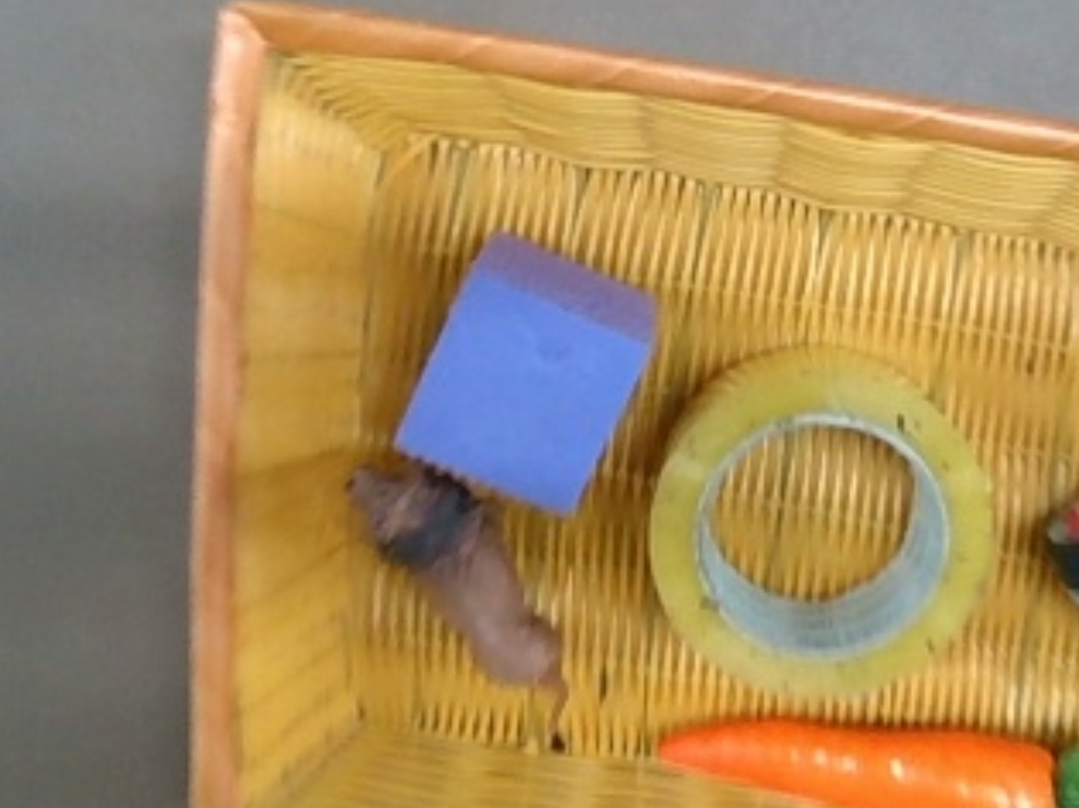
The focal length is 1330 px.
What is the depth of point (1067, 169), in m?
0.398
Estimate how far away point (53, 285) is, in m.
0.458
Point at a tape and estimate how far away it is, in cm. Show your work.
Pixel: (847, 641)
Endpoints: (820, 350), (820, 696)
Size in pixels = 696 - 350 = 346 px
Physical size ≈ 11.5 cm
Depth = focal length × physical size / size in pixels = 1330 × 11.5 / 346 = 44.2 cm
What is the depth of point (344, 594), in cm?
46.5
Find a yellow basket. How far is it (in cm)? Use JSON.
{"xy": [1001, 255], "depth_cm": 45.5}
